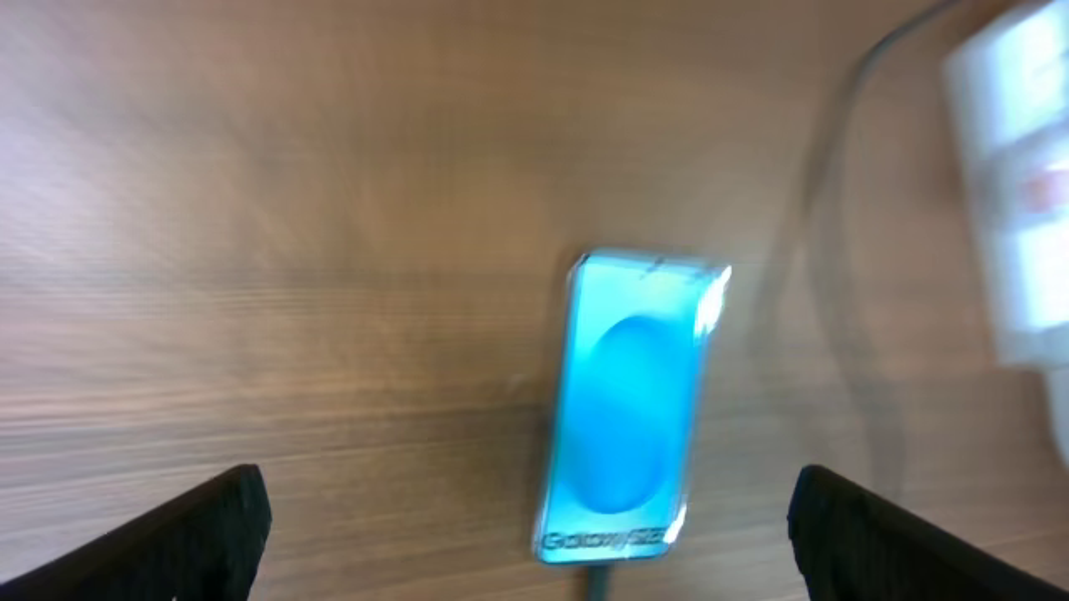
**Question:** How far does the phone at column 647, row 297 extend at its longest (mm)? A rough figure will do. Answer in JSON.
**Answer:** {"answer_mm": 149}

